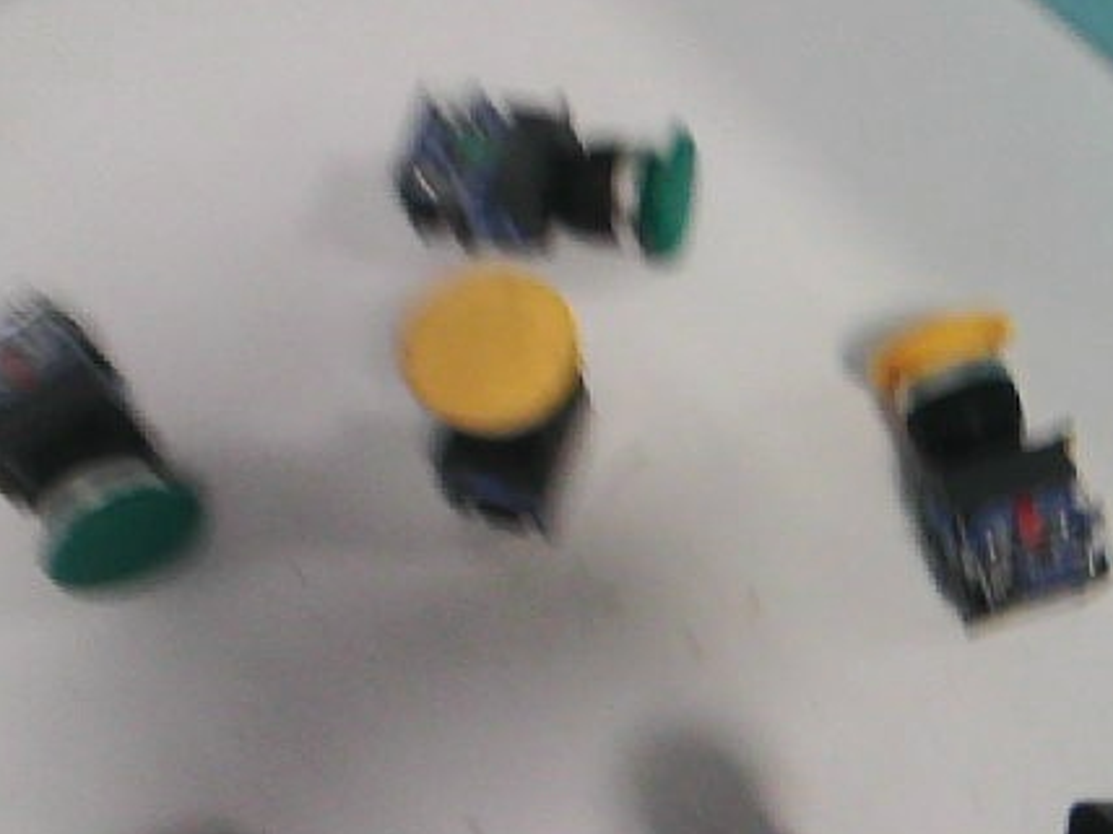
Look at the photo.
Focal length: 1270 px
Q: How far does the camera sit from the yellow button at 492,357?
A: I'd estimate 0.267 meters.
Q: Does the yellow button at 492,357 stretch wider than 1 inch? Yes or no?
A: Yes.
